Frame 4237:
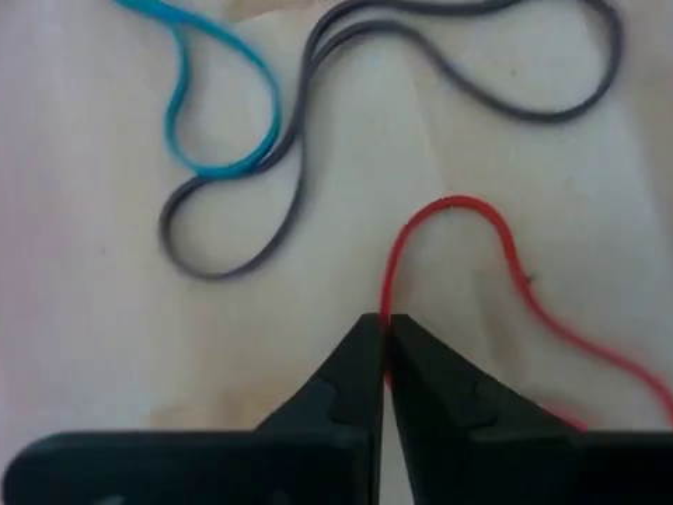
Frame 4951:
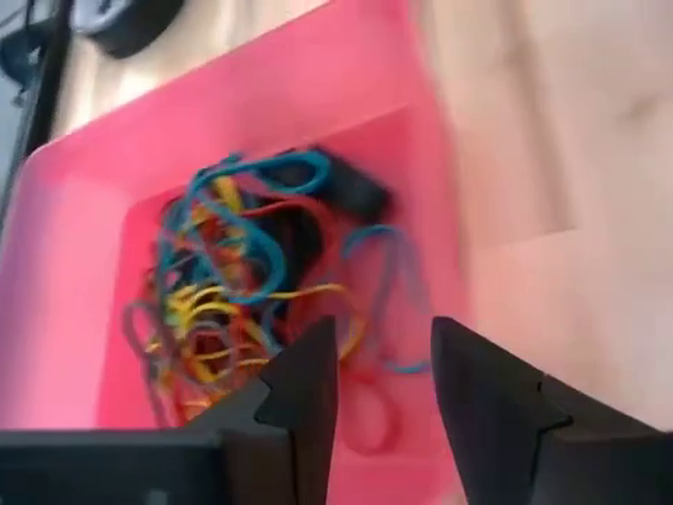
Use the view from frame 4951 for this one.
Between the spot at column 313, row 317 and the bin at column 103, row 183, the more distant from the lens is the bin at column 103, row 183.
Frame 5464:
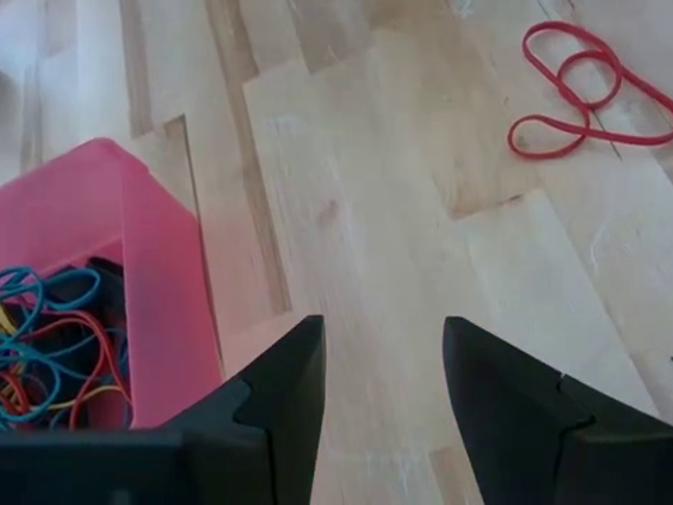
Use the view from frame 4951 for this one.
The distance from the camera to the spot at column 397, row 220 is 21.3 centimeters.
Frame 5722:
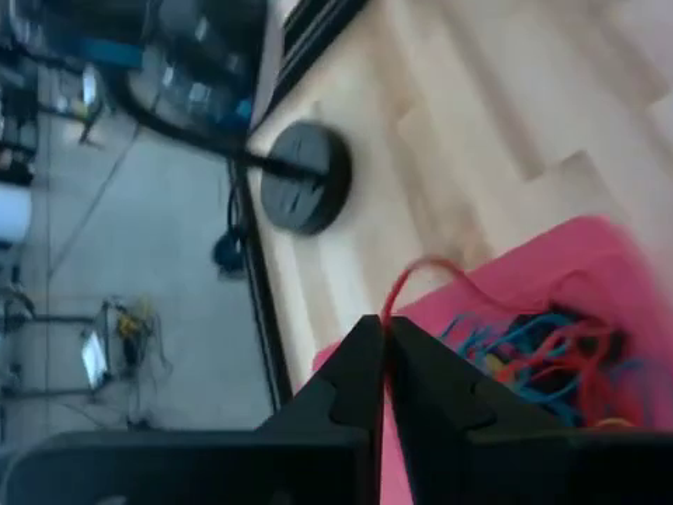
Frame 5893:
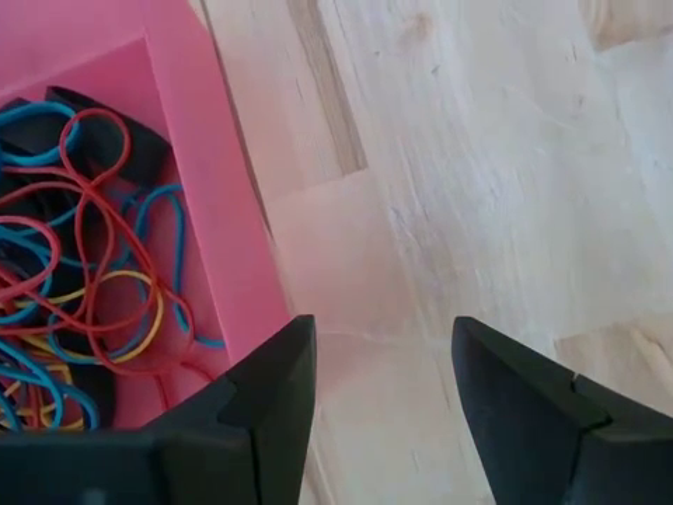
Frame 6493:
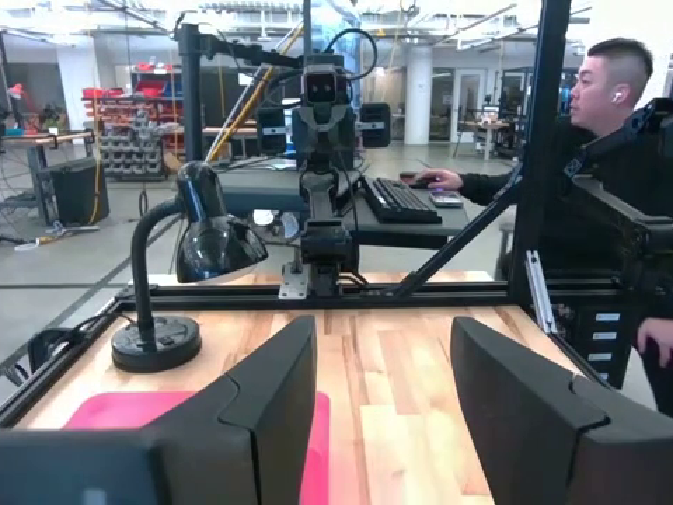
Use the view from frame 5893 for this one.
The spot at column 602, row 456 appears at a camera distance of 5.4 centimeters.
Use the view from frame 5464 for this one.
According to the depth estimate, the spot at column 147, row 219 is 21.2 centimeters from the camera.
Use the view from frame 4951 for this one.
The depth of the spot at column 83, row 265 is 29.8 centimeters.
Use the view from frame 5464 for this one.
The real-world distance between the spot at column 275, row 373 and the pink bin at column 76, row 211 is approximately 23.1 centimeters.
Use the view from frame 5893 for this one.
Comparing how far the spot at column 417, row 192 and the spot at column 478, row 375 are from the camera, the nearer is the spot at column 478, row 375.
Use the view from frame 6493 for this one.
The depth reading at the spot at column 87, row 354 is 66.0 centimeters.
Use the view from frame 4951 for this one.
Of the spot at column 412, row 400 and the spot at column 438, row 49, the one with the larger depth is the spot at column 438, row 49.
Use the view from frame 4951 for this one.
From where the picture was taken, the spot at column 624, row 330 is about 15.6 centimeters away.
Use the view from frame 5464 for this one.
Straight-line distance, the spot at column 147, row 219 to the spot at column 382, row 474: 15.4 centimeters.
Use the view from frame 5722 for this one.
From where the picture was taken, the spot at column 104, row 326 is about 305.9 centimeters away.
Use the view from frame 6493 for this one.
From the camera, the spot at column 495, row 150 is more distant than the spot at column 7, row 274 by 209.2 centimeters.
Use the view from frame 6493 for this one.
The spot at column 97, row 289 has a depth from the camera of 263.4 centimeters.
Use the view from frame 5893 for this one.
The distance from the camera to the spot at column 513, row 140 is 16.2 centimeters.
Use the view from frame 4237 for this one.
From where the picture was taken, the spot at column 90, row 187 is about 10.5 centimeters away.
